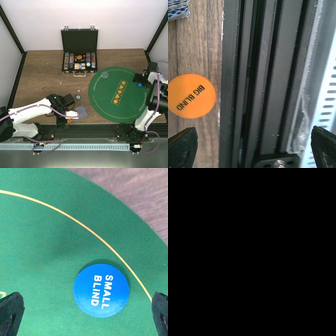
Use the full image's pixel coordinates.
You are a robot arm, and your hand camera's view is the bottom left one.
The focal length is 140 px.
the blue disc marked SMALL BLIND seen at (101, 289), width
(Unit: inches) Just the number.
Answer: 2
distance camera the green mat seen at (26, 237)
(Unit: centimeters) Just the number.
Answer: 13
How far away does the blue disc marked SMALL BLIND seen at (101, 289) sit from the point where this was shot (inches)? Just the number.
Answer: 5
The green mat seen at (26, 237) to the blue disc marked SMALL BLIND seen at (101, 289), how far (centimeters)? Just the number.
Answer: 8
